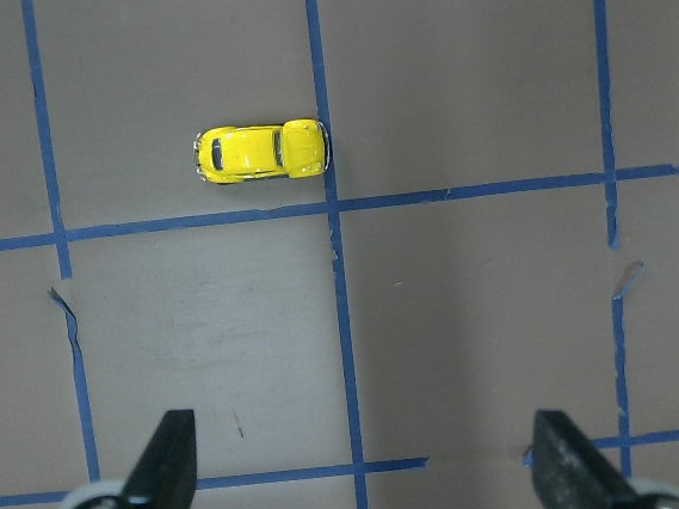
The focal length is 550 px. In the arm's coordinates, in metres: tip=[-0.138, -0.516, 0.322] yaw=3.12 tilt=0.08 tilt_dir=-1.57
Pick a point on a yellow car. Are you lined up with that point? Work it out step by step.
Yellow car: pixel (291, 149)
Going straight down, the gripper lands at: (335, 276)
Gap right in the image ≈ -0.033 m
Gap up in the image ≈ 0.108 m
Image right, in the arm's axes = (cos(yaw), sin(yaw)) = (cos(3.12), sin(3.12)) = (-1.000, 0.022)
Image up, in the arm's axes = (-sin(yaw), cos(yaw)) = (-0.022, -1.000)
Move = gap right · image right + gap up · image up = -0.033 · (-1.000, 0.022) + 0.108 · (-0.022, -1.000) = (0.031, -0.109) m
Target = tip + move = (-0.138, -0.516) + (0.031, -0.109) = (-0.107, -0.625) m
Length of the move = √(0.031² + (-0.109)²) = 0.113 m
Lined up (within 0.02 m)? 0.113 ≥ 0.02, so no
